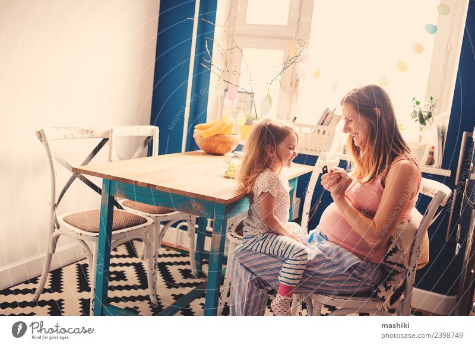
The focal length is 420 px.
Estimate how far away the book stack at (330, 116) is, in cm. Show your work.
Opposite edges: (319, 117), (340, 117)
Real size: about 10.4 cm
Size in the image = 340 - 319 = 21 px
Depth = focal length * real size / size in the image = 420 * 10.4 / 21 = 208.0 cm
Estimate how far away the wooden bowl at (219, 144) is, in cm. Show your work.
Opposite edges: (193, 136), (240, 141)
Real size: about 22.6 cm
Size in the image = sqrt((240 - 193)^2 + (141 - 136)^2) = 47 px
Depth = focal length * real size / size in the image = 420 * 22.6 / 47 = 202.0 cm
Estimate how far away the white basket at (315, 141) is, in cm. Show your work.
Opposite edges: (296, 129), (335, 129)
Real size: about 19.8 cm
Size in the image = 335 - 296 = 39 px
Depth = focal length * real size / size in the image = 420 * 19.8 / 39 = 213.2 cm
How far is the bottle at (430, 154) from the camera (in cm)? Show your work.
Opposite edges: (434, 146), (429, 165)
Real size: about 9.2 cm
Size in the image = sqrt((434 - 429)^2 + (165 - 146)^2) = 20 px
Depth = focal length * real size / size in the image = 420 * 9.2 / 20 = 193.2 cm
